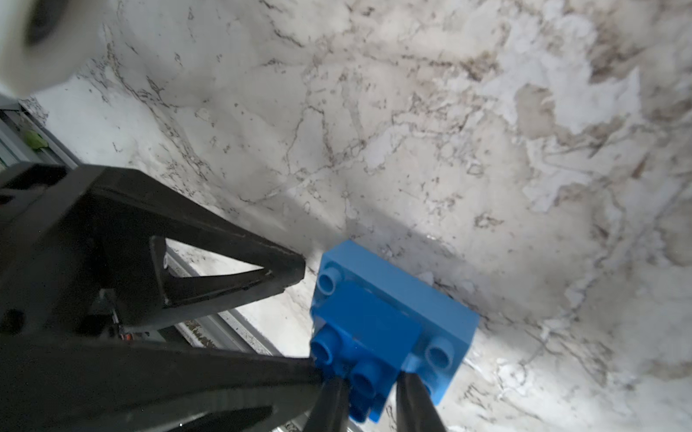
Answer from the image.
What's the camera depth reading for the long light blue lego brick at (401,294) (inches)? 4.1
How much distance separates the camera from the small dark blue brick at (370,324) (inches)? 3.7
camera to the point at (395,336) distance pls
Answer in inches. 3.6
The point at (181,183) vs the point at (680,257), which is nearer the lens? point at (680,257)
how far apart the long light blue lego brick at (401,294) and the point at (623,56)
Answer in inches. 3.5
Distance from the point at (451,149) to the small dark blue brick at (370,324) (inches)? 2.5
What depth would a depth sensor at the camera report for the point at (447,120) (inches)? 3.9
